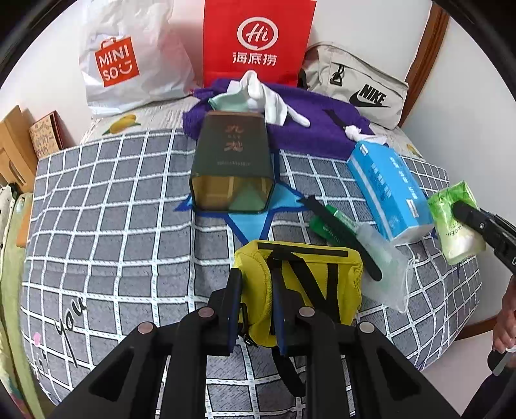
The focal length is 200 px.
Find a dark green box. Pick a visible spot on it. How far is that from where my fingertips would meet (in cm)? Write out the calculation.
Where the fingertips would meet: pixel (254, 275), depth ≈ 13.1 cm
Dark green box: pixel (232, 176), depth ≈ 17.1 cm
Ahead = object depth − fingertip depth = 17.1 − 13.1 = 4.0 cm
Right of the fingertips ≈ -2.0 cm
Down from the fingertips ≈ -7.6 cm
Total distance = √(ahead² + right² + down²) = √(4.0² + (-2.0)² + (-7.6)²) = 8.8 cm
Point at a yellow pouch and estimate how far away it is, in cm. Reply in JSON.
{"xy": [321, 264], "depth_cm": 13.9}
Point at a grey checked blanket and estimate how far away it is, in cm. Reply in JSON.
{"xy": [113, 261], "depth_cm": 17.0}
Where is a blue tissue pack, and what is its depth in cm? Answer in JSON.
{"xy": [396, 201], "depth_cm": 19.9}
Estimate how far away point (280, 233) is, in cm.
21.3
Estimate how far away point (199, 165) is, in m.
0.171
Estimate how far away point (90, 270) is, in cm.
15.7
